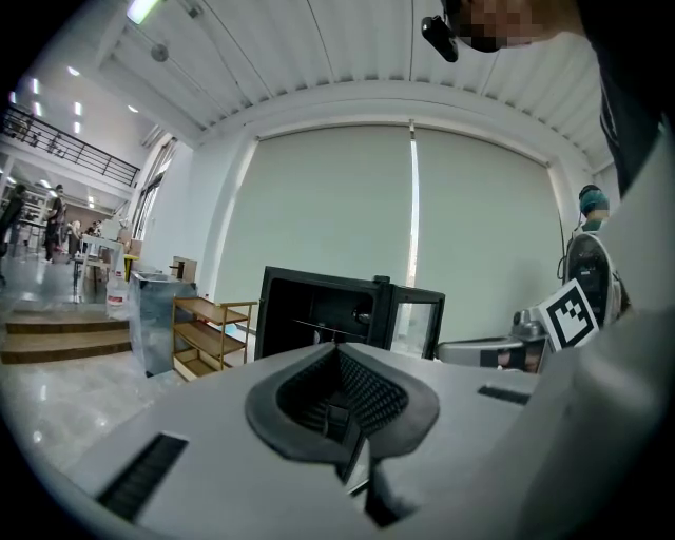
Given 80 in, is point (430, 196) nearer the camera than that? yes
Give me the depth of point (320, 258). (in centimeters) 123.3 cm
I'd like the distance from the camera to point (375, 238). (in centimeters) 115.3 cm
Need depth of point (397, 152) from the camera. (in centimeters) 118.9 cm
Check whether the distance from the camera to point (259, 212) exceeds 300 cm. no
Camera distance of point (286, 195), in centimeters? 138.4 cm
